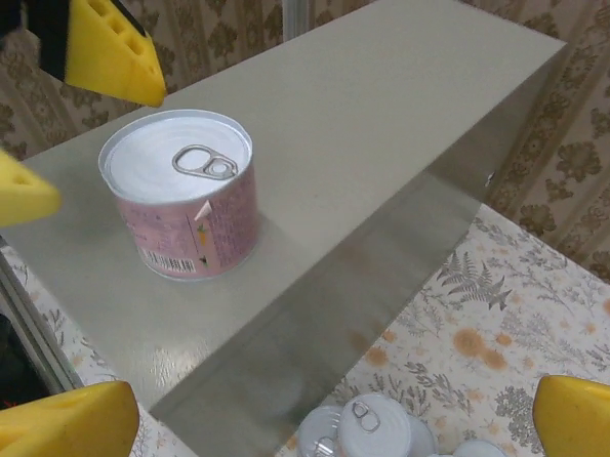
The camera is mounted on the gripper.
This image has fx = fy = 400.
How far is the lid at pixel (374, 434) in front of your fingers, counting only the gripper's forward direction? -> approx. 0.208 m
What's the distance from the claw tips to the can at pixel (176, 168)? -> approx. 0.145 m
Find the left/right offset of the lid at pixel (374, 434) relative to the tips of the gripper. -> right: 0.044 m
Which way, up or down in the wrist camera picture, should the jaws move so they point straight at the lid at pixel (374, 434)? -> down
